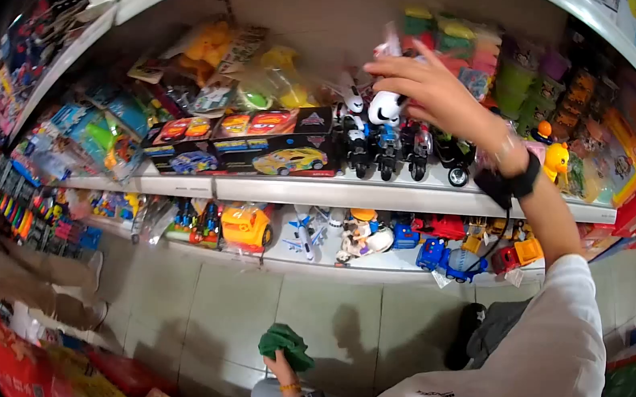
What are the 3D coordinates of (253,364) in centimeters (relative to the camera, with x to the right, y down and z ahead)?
(-25.9, 64.6, 78.1)

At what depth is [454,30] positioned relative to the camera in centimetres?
30.4

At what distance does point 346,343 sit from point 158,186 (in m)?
0.800

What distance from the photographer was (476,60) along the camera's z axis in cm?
33.4

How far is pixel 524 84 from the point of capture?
396mm

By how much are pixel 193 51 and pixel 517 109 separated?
79.1 centimetres

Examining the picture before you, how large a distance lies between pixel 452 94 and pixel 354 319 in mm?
828

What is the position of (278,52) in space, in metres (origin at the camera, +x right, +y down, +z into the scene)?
(-0.088, -0.317, 0.463)

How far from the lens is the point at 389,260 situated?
752 mm

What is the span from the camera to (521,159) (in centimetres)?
21.1

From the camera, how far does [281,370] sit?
1.446 feet

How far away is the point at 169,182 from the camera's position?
0.542 meters

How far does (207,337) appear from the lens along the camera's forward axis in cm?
82.8

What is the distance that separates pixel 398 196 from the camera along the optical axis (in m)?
0.454

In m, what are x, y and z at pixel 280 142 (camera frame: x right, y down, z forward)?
(-0.064, -0.096, 0.413)

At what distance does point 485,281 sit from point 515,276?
0.221 meters

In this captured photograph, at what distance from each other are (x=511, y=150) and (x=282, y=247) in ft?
2.405
